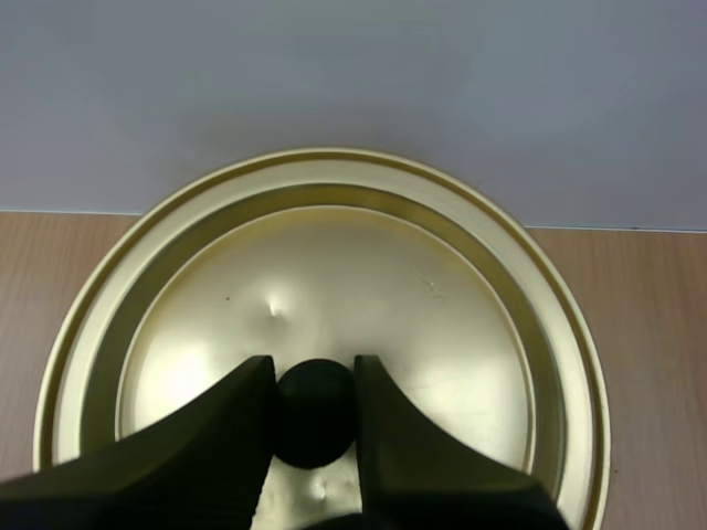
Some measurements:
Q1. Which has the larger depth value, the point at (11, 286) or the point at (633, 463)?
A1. The point at (11, 286)

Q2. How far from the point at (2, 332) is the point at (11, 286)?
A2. Approx. 3.0 centimeters

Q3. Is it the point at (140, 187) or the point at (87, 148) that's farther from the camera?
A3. The point at (140, 187)

